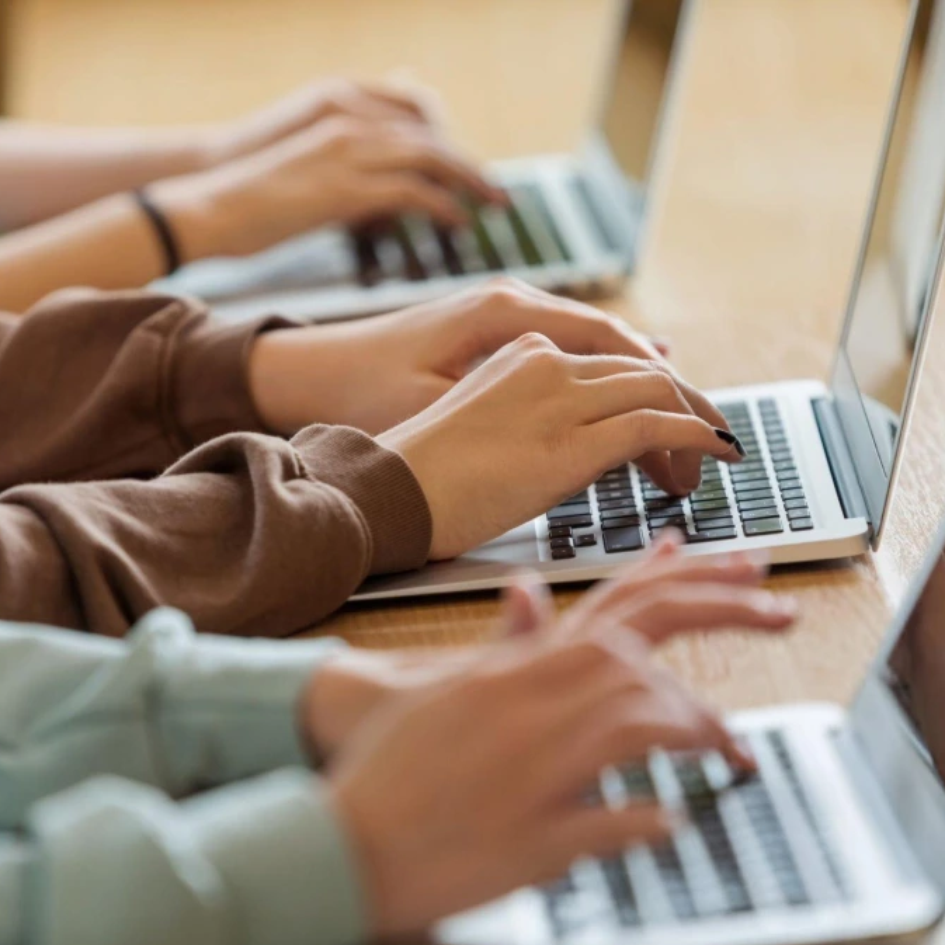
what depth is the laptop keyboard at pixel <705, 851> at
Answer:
about 3.6 feet
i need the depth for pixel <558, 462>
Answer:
about 4.4 feet
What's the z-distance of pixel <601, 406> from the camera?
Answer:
about 4.4 feet
